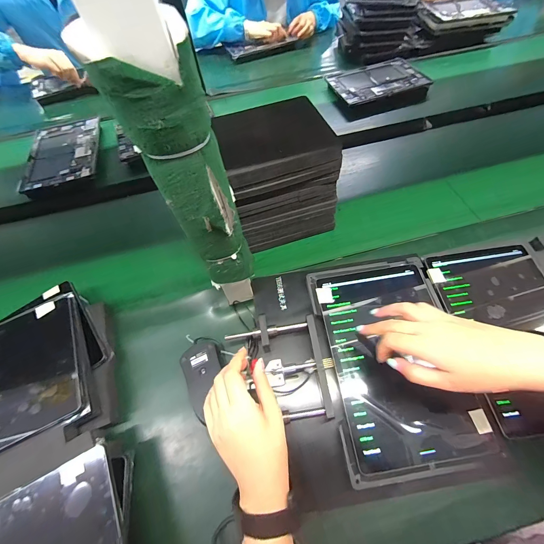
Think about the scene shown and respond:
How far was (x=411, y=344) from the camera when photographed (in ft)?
0.93

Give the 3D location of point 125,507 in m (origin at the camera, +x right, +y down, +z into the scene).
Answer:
(-0.162, 0.260, 0.323)

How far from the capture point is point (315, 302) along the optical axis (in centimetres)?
42.9

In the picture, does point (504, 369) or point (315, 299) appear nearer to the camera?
point (504, 369)

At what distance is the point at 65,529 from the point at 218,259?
12.09 inches

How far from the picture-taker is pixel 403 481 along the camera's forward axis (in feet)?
1.07

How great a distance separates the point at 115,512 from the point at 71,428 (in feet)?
0.37

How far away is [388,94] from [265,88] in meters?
0.36

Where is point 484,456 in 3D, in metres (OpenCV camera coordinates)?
(0.247, 0.214, 0.324)

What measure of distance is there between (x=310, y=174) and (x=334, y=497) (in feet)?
1.39

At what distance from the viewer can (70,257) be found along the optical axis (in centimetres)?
80.0

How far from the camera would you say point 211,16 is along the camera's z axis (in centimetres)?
92.1

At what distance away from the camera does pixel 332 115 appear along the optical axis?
2.478 feet

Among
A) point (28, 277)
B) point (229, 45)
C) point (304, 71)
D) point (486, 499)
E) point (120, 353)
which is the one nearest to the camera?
point (486, 499)

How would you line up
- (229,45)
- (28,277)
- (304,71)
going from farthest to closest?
1. (229,45)
2. (304,71)
3. (28,277)

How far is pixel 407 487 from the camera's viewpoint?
0.33 meters

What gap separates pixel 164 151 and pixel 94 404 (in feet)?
1.12

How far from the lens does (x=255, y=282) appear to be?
0.47 meters

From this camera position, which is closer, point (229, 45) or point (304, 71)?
point (304, 71)

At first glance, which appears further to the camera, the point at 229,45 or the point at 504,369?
the point at 229,45

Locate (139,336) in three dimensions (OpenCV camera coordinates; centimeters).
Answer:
(-20.3, 9.8, 43.7)

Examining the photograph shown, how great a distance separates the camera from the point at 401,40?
829mm

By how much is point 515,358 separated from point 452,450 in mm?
156
